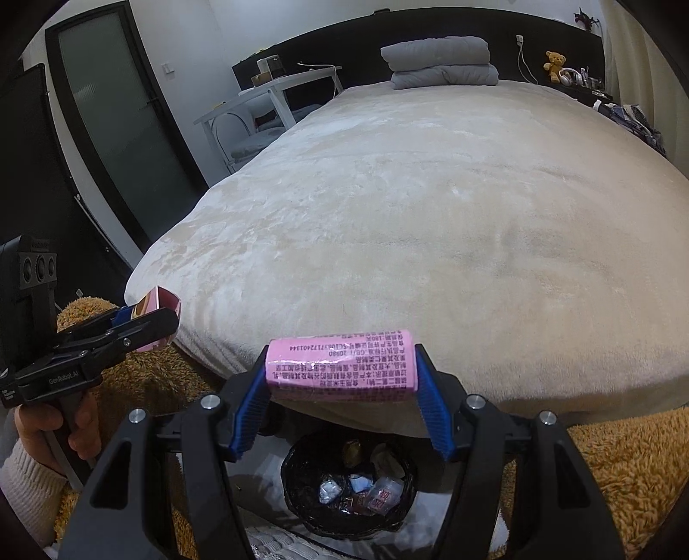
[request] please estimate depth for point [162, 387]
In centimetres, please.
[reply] It's 29.9 centimetres away.
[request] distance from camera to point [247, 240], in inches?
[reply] It's 13.8 inches away.
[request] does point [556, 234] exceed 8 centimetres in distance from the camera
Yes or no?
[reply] yes
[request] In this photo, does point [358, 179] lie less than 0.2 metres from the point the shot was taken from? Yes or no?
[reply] no
